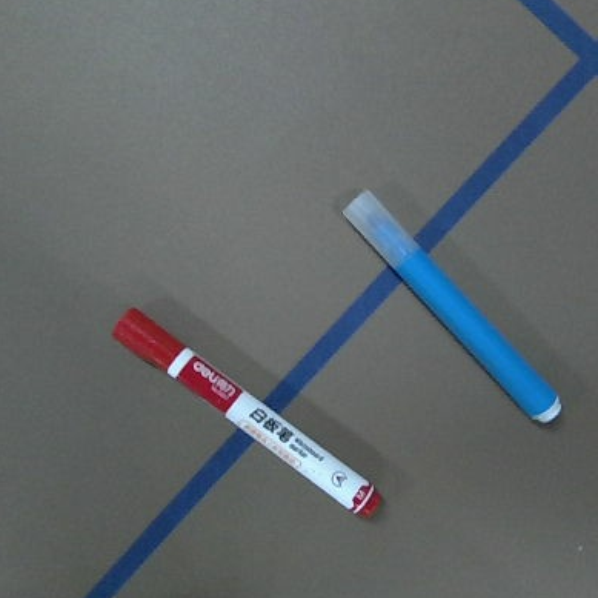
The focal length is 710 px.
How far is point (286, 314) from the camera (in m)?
0.320
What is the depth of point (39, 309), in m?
0.320
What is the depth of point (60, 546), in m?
0.335
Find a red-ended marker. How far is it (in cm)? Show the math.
Location: (136, 329)
Opposite edges: (120, 319), (375, 509)
Size in pixels = sqrt((375 - 120)^2 + (509 - 319)^2) = 318 px
True size ≈ 14.3 cm
Distance from the camera = focal length * true size / size in pixels = 710 * 14.3 / 318 = 31.9 cm
